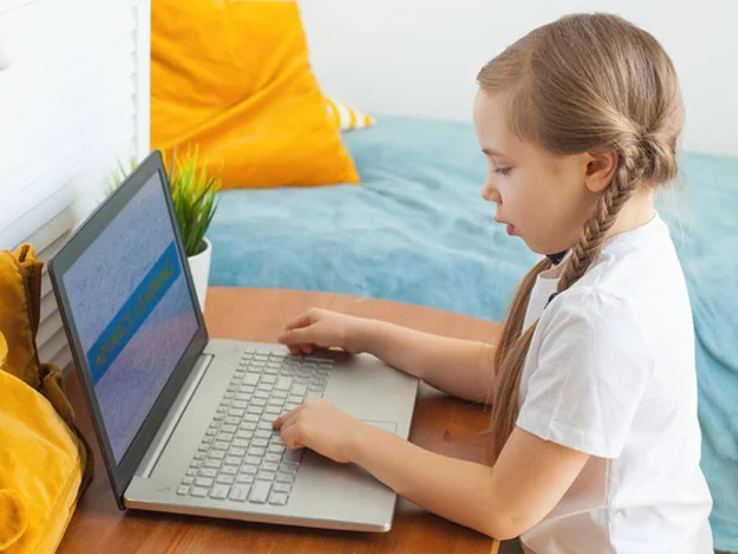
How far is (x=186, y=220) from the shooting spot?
4.33ft

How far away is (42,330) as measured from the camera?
1132mm

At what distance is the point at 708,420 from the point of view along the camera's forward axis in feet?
5.92

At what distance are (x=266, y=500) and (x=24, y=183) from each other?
1.38ft

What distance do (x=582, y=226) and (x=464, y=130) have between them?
1552mm

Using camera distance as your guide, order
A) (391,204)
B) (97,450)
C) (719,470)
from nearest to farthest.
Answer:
(97,450), (719,470), (391,204)

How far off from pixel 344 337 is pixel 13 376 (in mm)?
428

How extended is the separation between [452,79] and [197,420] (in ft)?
6.25

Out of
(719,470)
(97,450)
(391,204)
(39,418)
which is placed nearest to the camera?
(39,418)

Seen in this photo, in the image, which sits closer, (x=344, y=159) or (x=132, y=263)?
(x=132, y=263)

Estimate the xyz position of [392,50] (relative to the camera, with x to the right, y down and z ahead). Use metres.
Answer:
(0.06, -0.62, 2.83)

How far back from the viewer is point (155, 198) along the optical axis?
1.14 meters

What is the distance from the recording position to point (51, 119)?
1.13 metres

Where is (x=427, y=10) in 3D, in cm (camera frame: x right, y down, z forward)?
(16, -71, 278)

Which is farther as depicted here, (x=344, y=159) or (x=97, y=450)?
(x=344, y=159)

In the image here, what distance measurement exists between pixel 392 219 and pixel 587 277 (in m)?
1.09

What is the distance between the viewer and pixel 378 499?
0.96 metres

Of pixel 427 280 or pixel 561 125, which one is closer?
pixel 561 125

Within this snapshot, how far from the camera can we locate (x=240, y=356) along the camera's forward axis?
122cm

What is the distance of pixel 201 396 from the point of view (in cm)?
113

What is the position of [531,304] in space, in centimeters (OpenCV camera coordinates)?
(19, 3, 119)

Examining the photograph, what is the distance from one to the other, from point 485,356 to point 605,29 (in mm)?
397

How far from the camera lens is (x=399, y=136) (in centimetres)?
252
